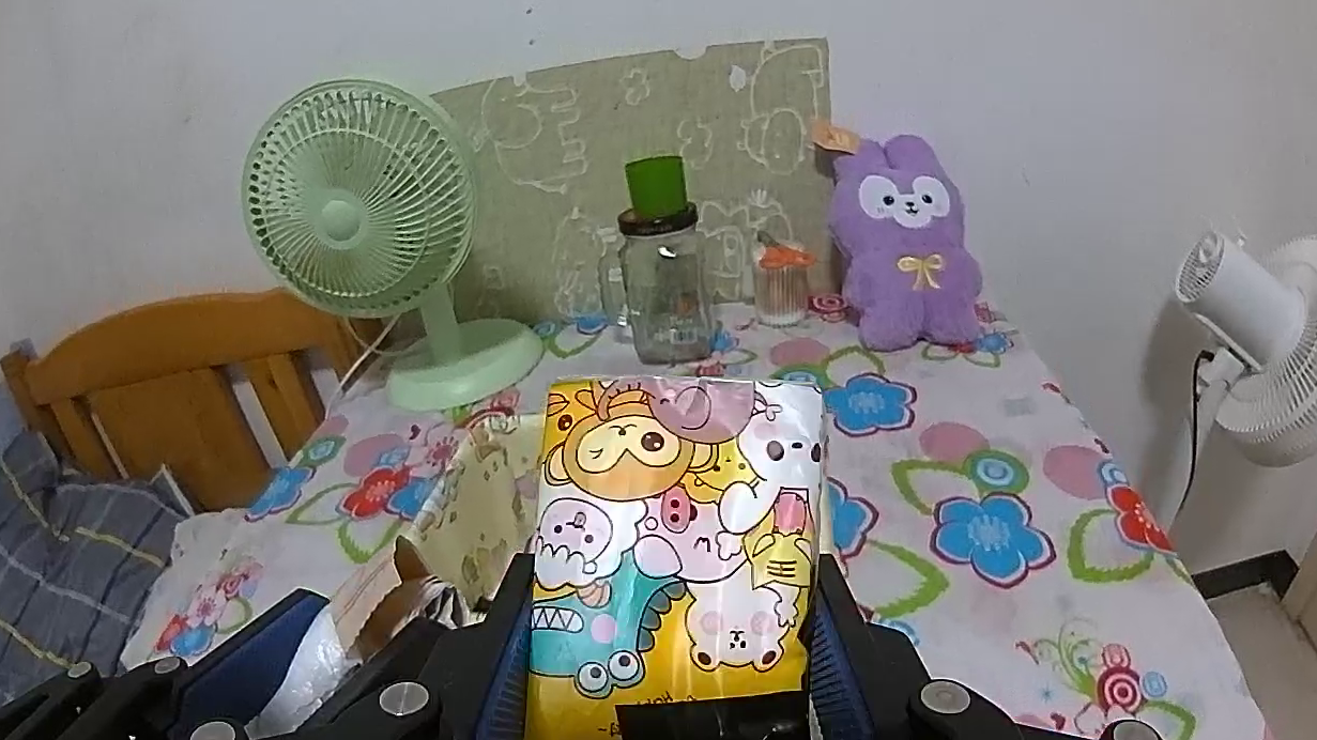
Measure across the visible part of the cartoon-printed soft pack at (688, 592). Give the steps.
Real size ≈ 4.3 cm
Opposite edges: (535, 582), (808, 600)
Size in pixels = √((808 − 535)² + (600 − 582)²) = 274 px
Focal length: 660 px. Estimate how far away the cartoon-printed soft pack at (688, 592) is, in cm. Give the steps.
Distance from the camera = focal length × real size / size in pixels = 660 × 4.3 / 274 = 10.4 cm
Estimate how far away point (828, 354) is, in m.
0.593
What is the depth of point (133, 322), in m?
0.742
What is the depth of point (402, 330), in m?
0.764
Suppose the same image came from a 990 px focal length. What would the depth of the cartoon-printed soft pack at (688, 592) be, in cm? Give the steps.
Distance from the camera = focal length × real size / size in pixels = 990 × 4.3 / 274 = 15.5 cm
